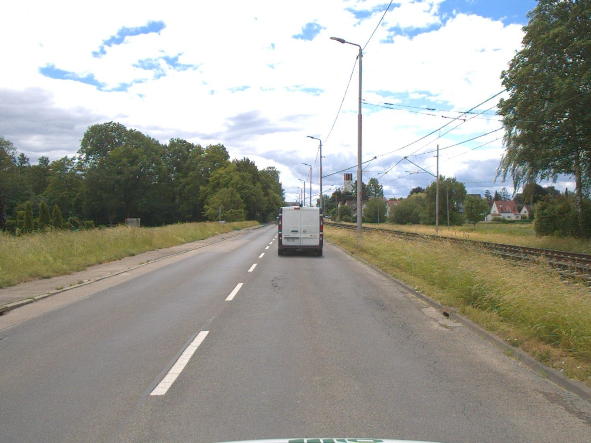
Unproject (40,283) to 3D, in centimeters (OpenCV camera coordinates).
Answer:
(-601, 140, 1417)

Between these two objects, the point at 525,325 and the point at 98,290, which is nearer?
the point at 525,325

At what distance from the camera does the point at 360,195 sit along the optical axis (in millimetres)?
26524

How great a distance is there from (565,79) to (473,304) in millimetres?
26930

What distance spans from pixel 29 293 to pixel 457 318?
28.5 feet

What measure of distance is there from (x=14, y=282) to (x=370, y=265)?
419 inches

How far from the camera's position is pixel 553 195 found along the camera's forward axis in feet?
159

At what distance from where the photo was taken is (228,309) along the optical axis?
10001 mm

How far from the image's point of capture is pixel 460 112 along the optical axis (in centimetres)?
2666

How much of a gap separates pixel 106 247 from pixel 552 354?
61.7 ft

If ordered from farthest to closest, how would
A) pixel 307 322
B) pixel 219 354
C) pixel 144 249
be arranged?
pixel 144 249, pixel 307 322, pixel 219 354

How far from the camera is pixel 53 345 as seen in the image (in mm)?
7458

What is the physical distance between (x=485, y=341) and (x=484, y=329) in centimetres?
63

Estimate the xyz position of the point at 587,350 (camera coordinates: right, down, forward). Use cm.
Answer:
(298, 126, 605)

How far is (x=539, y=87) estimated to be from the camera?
3983 cm

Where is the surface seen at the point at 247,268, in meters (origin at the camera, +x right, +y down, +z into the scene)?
(-1.47, 1.37, 18.36)

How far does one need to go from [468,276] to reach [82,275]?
11.1 metres

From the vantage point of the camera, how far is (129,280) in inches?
602

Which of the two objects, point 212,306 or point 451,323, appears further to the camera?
point 212,306

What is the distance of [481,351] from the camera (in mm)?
7159

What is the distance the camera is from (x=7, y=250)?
14.8 m

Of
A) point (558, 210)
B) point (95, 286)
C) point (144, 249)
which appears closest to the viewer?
point (95, 286)

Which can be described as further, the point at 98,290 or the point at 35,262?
the point at 35,262
